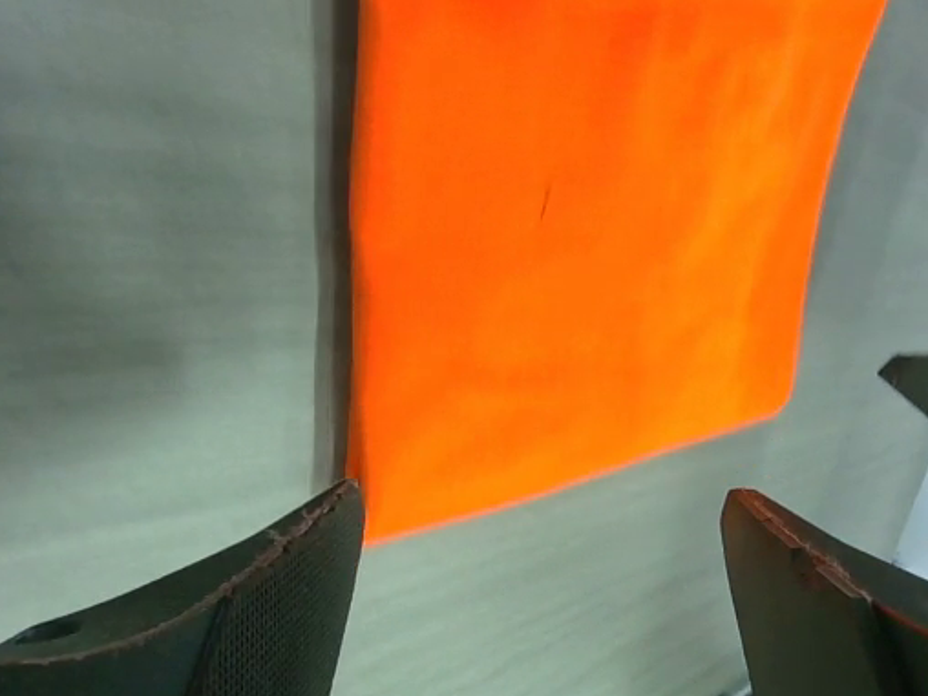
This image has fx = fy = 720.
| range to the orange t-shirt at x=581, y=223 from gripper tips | 10.5 cm |
